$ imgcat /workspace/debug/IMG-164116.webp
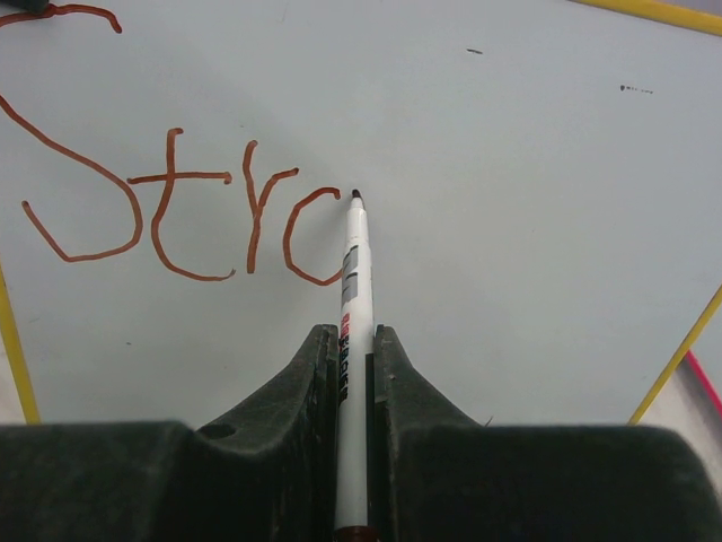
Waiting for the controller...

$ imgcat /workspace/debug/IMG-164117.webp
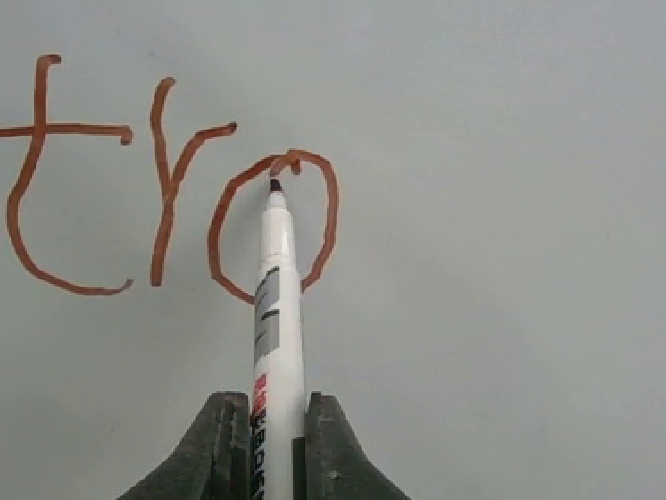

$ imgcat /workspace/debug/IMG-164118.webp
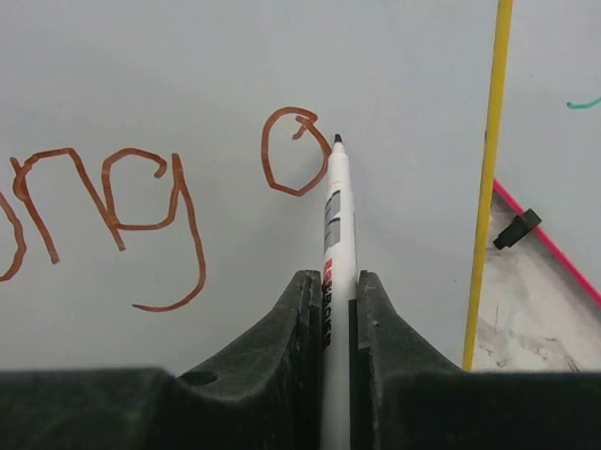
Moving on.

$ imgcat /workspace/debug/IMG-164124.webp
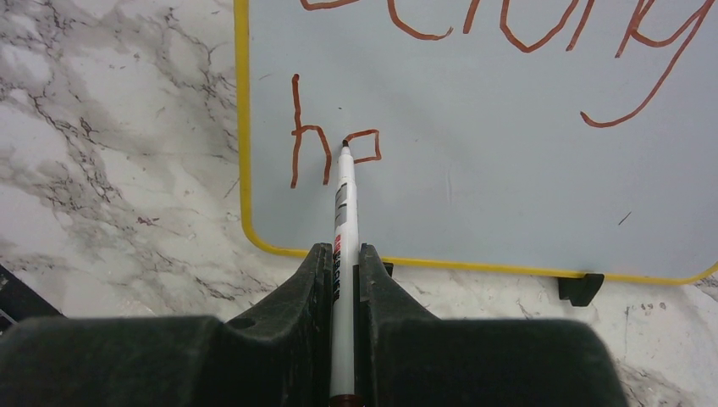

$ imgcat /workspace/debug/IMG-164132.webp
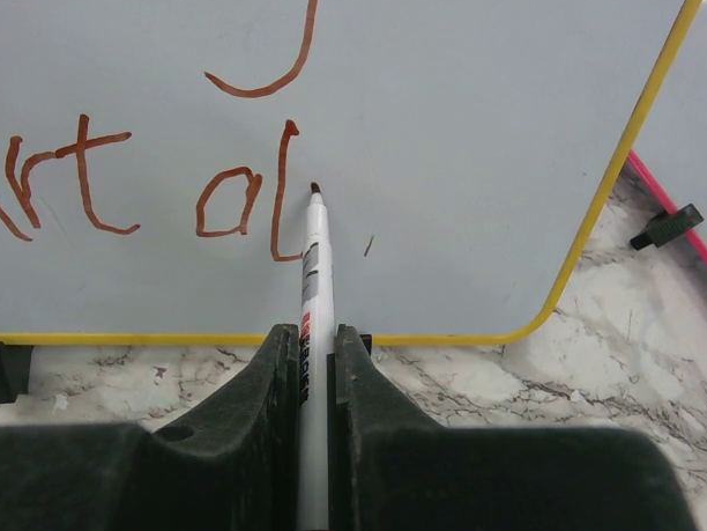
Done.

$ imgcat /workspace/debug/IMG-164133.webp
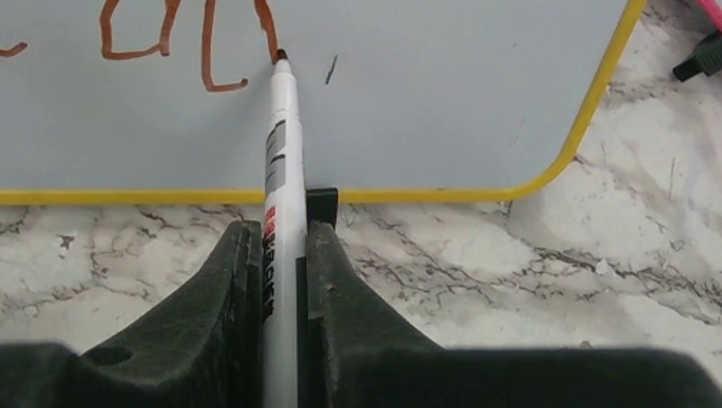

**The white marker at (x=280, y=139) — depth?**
It's about 16 centimeters away.

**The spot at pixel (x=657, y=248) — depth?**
It's about 31 centimeters away.

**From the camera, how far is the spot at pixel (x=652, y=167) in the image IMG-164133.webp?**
I'd say 32 centimeters.

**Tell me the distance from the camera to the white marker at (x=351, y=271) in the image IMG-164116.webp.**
About 16 centimeters.

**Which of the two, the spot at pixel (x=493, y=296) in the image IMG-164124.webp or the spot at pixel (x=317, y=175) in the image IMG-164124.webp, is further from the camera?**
That would be the spot at pixel (x=493, y=296) in the image IMG-164124.webp.

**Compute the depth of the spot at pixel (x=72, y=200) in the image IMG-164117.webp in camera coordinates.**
Approximately 20 centimeters.

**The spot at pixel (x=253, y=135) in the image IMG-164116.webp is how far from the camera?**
I'd estimate 18 centimeters.

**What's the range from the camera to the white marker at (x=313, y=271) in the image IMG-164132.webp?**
It's 16 centimeters away.

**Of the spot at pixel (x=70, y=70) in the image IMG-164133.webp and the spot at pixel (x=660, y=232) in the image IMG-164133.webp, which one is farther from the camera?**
The spot at pixel (x=660, y=232) in the image IMG-164133.webp is the farther one.

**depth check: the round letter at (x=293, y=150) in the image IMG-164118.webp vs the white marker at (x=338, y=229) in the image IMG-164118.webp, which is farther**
The round letter is further.

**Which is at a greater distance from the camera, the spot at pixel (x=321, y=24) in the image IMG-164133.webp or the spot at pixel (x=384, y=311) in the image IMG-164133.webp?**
The more distant is the spot at pixel (x=321, y=24) in the image IMG-164133.webp.

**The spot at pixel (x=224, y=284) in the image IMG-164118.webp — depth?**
It's roughly 22 centimeters from the lens.

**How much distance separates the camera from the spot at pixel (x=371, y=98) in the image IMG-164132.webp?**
Roughly 18 centimeters.

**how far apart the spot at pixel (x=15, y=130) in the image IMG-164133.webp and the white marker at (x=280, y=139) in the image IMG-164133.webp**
The distance is about 9 centimeters.

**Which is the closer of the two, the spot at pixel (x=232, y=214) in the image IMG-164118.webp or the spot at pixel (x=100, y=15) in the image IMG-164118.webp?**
The closer one is the spot at pixel (x=100, y=15) in the image IMG-164118.webp.

